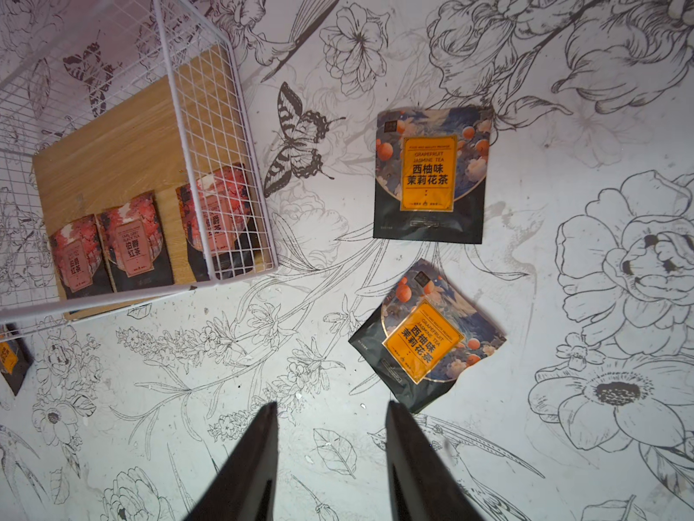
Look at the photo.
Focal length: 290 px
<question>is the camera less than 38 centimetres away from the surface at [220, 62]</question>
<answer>Yep.</answer>
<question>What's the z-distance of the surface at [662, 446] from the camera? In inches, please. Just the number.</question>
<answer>7.8</answer>
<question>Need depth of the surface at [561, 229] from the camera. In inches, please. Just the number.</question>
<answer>7.9</answer>
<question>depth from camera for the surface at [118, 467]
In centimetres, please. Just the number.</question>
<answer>34.6</answer>
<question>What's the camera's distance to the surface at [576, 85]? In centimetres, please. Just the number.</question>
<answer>19.3</answer>
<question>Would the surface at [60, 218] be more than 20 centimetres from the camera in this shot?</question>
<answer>Yep.</answer>
